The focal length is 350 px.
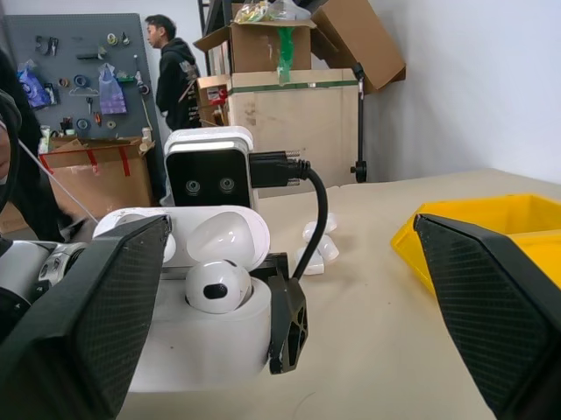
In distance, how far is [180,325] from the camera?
100 millimetres

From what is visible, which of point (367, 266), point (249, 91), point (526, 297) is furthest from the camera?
point (249, 91)

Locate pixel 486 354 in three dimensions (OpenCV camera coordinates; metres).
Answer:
(0.043, 0.030, 0.070)

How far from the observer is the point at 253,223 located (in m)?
0.156

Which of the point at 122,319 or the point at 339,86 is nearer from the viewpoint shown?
the point at 122,319

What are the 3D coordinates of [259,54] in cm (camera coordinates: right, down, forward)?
(-4.7, -43.1, 95.2)

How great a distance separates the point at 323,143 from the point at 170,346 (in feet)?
3.167

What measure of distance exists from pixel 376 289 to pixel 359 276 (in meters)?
0.033

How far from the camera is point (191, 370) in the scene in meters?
0.103

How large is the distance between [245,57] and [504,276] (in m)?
0.994

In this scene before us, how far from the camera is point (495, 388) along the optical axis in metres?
0.069

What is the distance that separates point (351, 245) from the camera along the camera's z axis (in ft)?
1.567

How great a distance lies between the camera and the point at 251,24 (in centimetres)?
92.0

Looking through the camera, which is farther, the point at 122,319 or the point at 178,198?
the point at 178,198

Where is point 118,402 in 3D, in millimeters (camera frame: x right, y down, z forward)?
(-32, 39, 69)

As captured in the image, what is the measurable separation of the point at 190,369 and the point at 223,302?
22mm

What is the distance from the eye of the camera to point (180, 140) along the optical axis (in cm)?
17.4

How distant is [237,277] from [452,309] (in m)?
0.064

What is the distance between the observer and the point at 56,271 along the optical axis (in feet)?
0.786

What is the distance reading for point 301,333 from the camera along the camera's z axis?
6.59 inches

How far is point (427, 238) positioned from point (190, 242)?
0.081 metres

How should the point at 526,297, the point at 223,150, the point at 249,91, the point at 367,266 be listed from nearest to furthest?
the point at 526,297 → the point at 223,150 → the point at 367,266 → the point at 249,91
